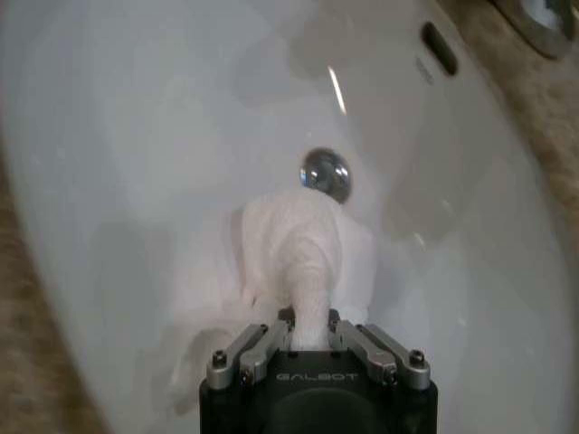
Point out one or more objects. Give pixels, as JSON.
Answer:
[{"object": "white towel", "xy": [308, 262]}]

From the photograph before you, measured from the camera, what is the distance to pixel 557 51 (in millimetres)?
247

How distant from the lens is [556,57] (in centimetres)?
24.8

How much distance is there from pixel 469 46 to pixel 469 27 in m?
0.01

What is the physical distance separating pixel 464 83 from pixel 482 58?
0.02m

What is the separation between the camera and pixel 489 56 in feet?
0.81

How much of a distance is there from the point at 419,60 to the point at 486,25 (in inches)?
2.40

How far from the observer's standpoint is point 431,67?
0.29 metres

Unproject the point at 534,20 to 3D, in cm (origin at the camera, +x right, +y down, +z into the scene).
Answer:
(20.0, -12.4, 24.0)

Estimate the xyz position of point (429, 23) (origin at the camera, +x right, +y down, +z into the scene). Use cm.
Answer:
(13.4, -14.4, 28.2)

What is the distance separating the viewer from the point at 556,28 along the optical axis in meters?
0.24

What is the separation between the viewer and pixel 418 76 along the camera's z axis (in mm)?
306

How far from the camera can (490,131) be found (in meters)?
0.26

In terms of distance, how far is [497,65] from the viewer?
244mm
